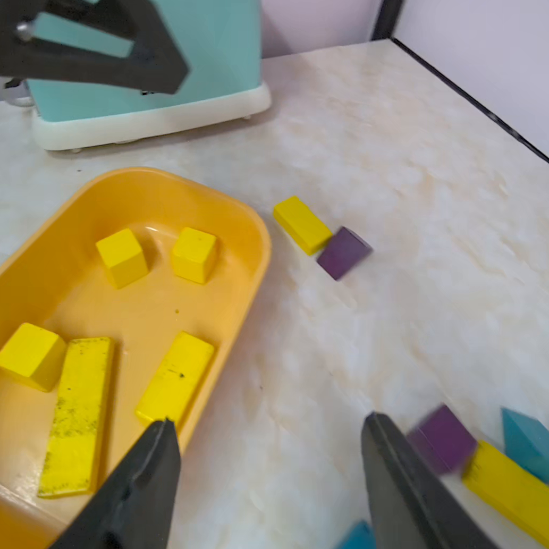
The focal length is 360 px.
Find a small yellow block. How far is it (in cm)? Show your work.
Pixel: (28, 357)
Edge pixels: (10, 338), (59, 373)
Size in pixels = √((59 − 10)² + (373 − 338)²) = 60 px
Actual size ≈ 3.9 cm
Depth = focal length × actual size ÷ size in pixels = 360 × 3.9 ÷ 60 = 23.4 cm
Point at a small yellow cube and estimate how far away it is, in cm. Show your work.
Pixel: (120, 251)
Edge pixels: (111, 235), (133, 281)
Size in pixels = √((133 − 111)² + (281 − 235)²) = 51 px
Actual size ≈ 4.1 cm
Depth = focal length × actual size ÷ size in pixels = 360 × 4.1 ÷ 51 = 28.9 cm
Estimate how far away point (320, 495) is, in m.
0.237
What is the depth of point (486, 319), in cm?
32.9
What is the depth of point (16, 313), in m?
0.257
